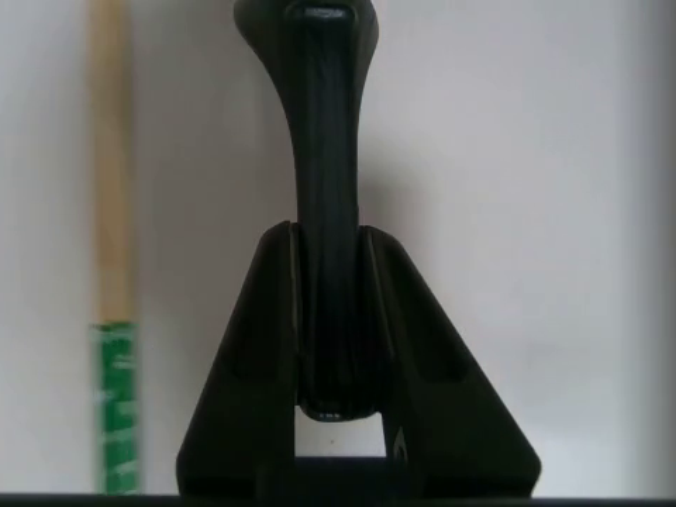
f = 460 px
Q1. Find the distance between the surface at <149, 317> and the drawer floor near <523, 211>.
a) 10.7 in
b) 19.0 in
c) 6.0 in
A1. c

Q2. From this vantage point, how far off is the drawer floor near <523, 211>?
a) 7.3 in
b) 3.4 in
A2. a

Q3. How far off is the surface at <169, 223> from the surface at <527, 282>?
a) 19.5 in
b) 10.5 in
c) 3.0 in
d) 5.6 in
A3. d

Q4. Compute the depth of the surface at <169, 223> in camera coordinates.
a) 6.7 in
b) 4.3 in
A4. a

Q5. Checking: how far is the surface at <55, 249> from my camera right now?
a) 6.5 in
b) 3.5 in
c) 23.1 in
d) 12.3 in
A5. a

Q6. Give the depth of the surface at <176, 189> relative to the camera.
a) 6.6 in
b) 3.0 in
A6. a

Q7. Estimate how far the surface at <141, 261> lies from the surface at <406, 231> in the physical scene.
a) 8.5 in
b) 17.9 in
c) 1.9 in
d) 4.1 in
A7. d

